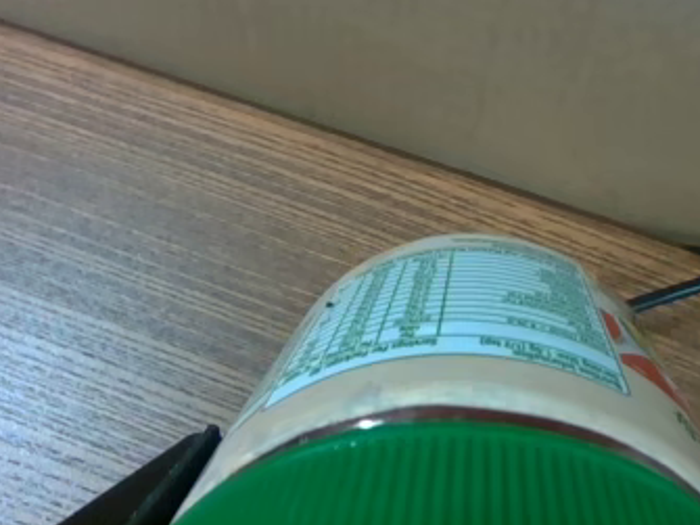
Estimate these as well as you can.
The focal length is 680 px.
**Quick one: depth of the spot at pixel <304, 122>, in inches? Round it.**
Maybe 11 inches.

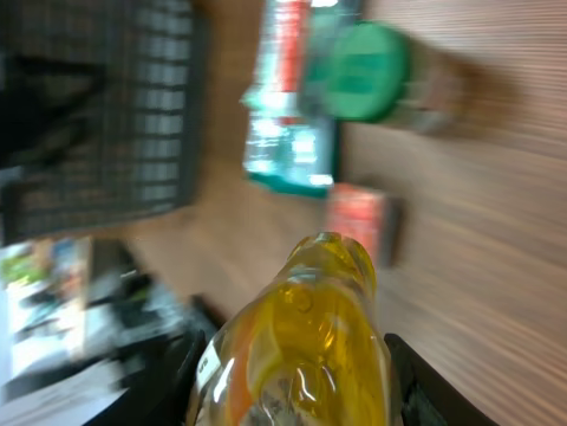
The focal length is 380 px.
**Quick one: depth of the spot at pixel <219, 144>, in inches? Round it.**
Maybe 23 inches.

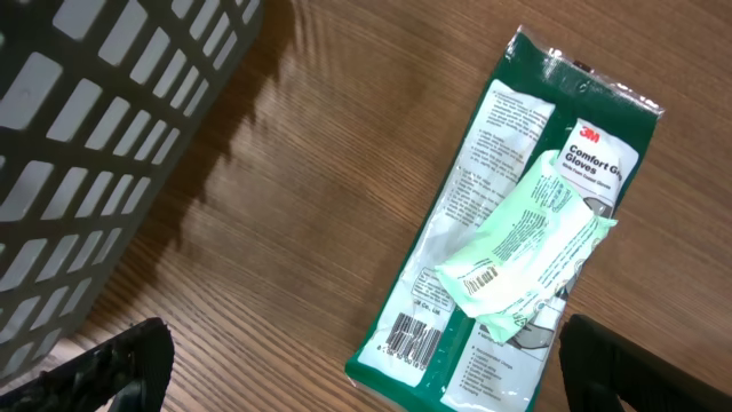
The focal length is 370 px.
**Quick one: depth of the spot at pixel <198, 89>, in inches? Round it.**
Maybe 10 inches.

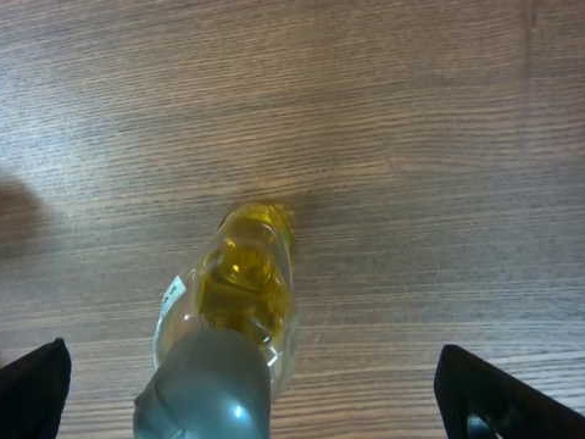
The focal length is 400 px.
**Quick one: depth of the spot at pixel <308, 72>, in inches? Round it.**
Maybe 9 inches.

